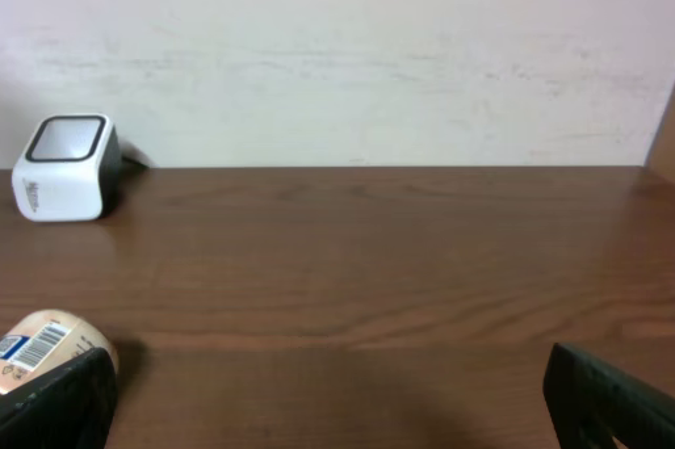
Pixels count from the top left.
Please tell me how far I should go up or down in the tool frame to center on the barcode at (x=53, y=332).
80 mm down.

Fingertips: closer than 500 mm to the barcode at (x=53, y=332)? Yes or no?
Yes.

